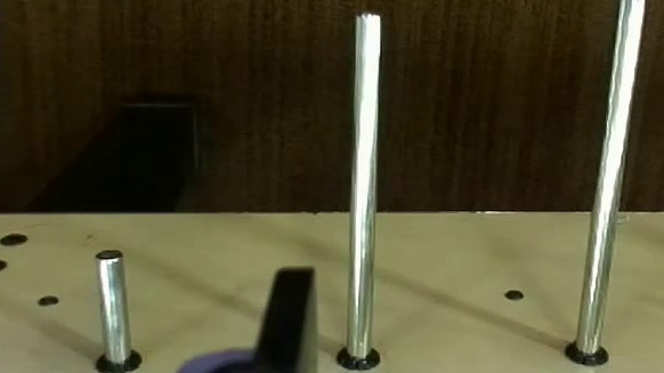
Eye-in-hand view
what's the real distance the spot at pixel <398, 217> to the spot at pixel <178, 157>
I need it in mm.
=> 549mm
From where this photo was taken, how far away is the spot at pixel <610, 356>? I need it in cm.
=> 52.9cm
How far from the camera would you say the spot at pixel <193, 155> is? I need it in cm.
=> 127.7cm
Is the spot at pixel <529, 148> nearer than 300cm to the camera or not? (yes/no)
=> Yes
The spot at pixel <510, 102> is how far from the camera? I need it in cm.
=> 133.3cm
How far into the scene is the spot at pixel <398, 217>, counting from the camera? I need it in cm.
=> 74.7cm
